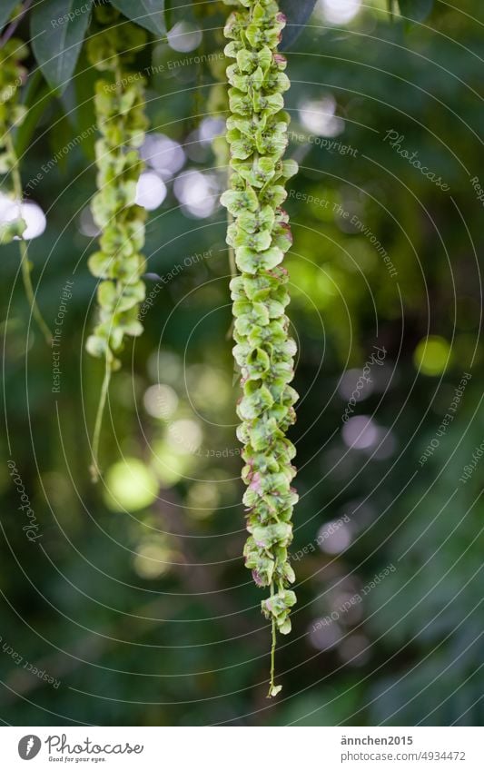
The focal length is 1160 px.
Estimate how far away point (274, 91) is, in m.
0.515
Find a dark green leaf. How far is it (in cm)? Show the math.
Pixel: (34, 110)
Edge pixels: (19, 157), (39, 70)
Size in the image = √((39 − 19)² + (157 − 70)²) = 89 px
Actual size ≈ 5.1 cm
Depth = focal length × actual size ÷ size in the image = 1160 × 5.1 ÷ 89 = 66.5 cm
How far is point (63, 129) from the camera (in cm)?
71.9
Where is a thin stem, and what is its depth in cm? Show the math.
Pixel: (25, 248)
Edge pixels: (7, 132), (47, 344)
Size in the image = √((47 − 7)² + (344 − 132)²) = 216 px
Actual size ≈ 11.7 cm
Depth = focal length × actual size ÷ size in the image = 1160 × 11.7 ÷ 216 = 62.8 cm
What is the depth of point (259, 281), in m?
0.495
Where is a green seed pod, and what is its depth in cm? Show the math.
Pixel: (115, 196)
Edge pixels: (93, 476), (115, 11)
Size in the image = √((115 − 93)² + (476 − 11)²) = 466 px
Actual size ≈ 23.3 cm
Depth = focal length × actual size ÷ size in the image = 1160 × 23.3 ÷ 466 = 58.0 cm
